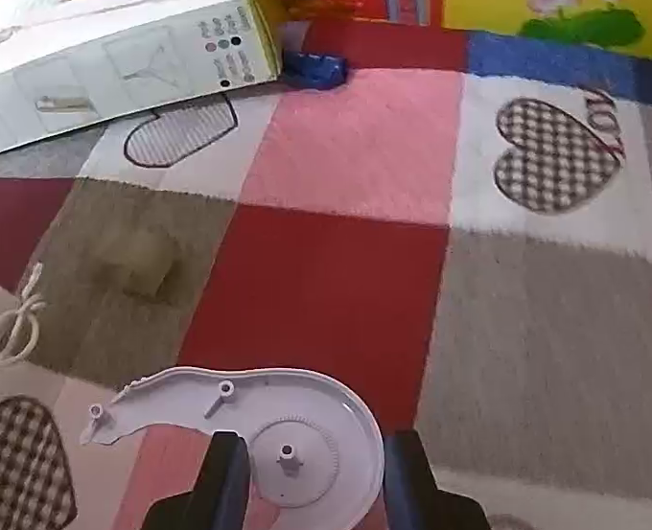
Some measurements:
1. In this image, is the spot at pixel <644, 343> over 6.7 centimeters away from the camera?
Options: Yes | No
Yes
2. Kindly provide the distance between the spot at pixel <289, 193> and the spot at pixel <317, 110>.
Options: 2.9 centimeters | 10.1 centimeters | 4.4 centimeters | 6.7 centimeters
4.4 centimeters
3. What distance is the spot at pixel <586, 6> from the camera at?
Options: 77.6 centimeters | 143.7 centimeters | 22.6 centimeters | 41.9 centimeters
22.6 centimeters
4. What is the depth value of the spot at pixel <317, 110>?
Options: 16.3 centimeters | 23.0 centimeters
23.0 centimeters
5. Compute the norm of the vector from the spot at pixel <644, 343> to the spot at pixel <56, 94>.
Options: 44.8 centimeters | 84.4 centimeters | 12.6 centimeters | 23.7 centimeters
23.7 centimeters
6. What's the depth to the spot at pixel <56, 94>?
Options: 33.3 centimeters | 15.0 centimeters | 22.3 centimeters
22.3 centimeters
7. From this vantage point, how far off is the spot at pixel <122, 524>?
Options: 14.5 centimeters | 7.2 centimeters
14.5 centimeters
